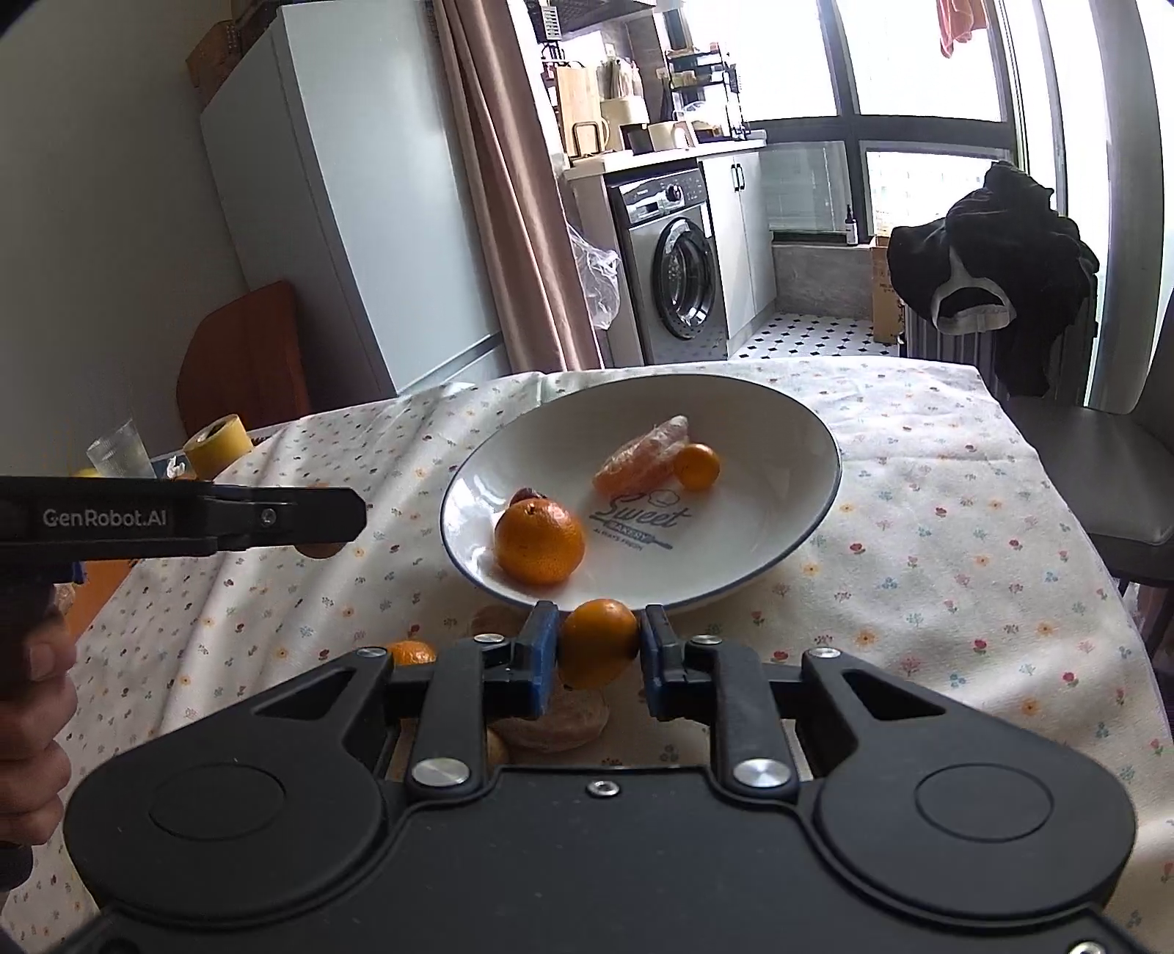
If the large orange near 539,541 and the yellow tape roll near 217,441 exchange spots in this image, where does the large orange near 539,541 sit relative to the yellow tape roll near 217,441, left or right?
left
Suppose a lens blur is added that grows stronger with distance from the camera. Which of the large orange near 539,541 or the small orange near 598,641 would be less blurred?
the small orange
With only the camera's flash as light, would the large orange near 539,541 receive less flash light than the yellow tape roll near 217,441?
no
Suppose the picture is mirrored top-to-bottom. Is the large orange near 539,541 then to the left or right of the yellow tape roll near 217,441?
right
